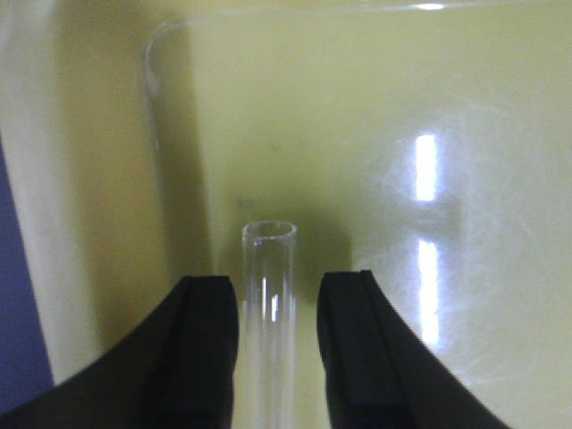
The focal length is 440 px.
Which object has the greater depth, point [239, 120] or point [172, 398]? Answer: Point [239, 120]
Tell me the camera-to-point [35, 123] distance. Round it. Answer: 10 centimetres
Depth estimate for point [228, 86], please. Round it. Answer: 13 centimetres
